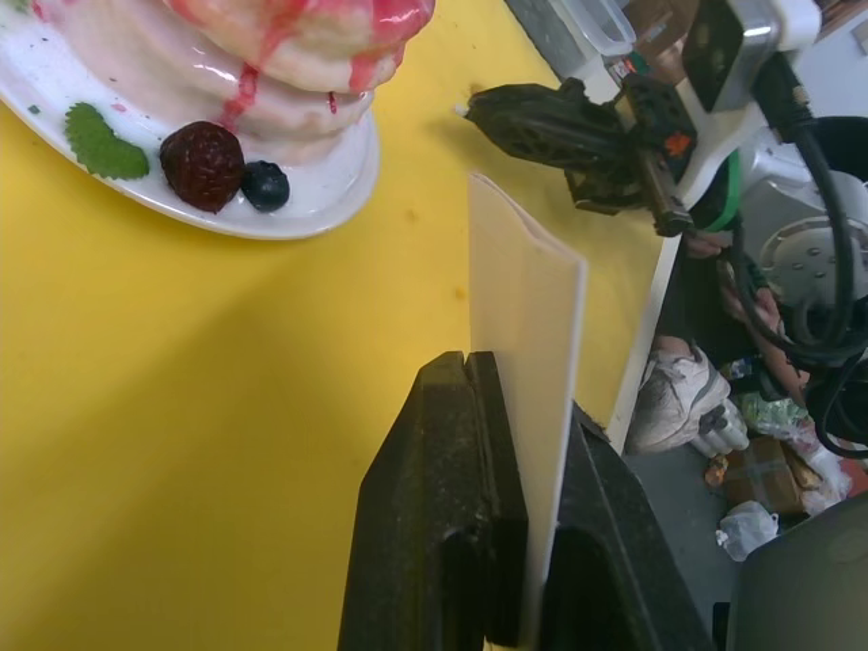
Would a gripper nudging the dark berry straight to the image's vertical midline push it right or left?
A. right B. left
A
If the camera were level and pointing due north, would the green leaf be toward the west or east?
A. east B. west
B
